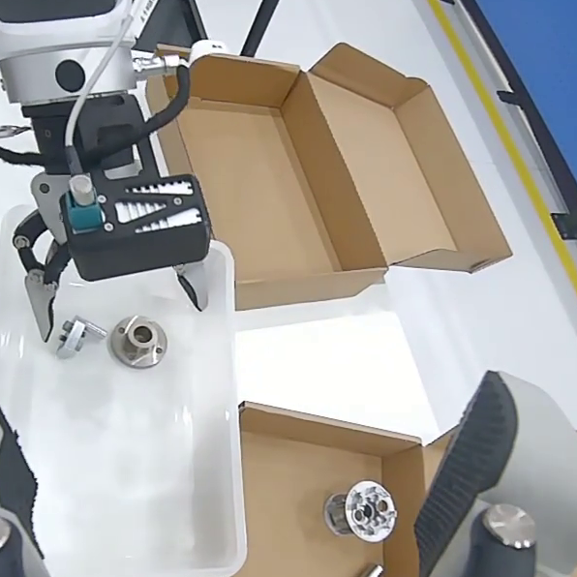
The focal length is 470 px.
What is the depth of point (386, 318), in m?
0.630
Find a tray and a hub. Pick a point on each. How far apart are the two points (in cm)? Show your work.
Tray: at (154, 506), depth: about 43.2 cm
Hub: at (366, 515), depth: about 44.8 cm
Gap across the image: about 20.0 cm
Depth gap = 44.8 - 43.2 = 1.6 cm
Straight-line distance = sqrt(gap across the image^2 + depth gap^2) = sqrt(20.0^2 + 1.6^2) = 20.1 cm
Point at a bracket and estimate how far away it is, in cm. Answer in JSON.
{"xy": [74, 335], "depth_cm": 44.0}
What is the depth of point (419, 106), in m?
0.741
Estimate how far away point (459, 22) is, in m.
2.211
